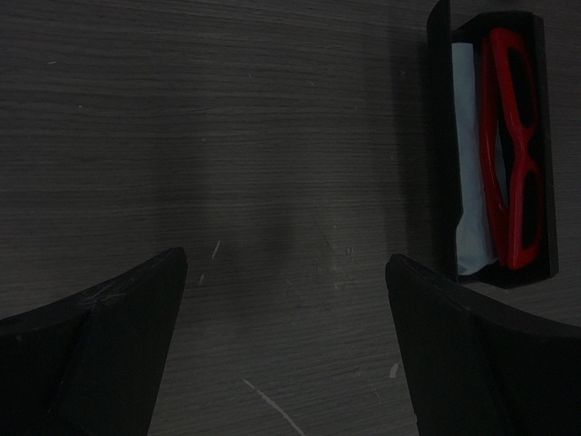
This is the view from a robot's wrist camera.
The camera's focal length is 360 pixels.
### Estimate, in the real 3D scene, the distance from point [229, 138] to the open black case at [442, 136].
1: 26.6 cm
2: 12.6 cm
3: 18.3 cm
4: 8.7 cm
2: 12.6 cm

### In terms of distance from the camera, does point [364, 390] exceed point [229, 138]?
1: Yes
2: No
1: Yes

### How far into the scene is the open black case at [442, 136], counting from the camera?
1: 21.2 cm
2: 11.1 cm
1: 21.2 cm

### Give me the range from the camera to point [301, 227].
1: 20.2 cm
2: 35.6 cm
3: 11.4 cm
1: 20.2 cm

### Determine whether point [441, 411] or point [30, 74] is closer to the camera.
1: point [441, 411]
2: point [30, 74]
1: point [441, 411]

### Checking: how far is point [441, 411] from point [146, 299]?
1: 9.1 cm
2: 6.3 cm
1: 9.1 cm

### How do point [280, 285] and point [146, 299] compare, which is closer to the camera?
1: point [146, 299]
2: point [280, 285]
1: point [146, 299]

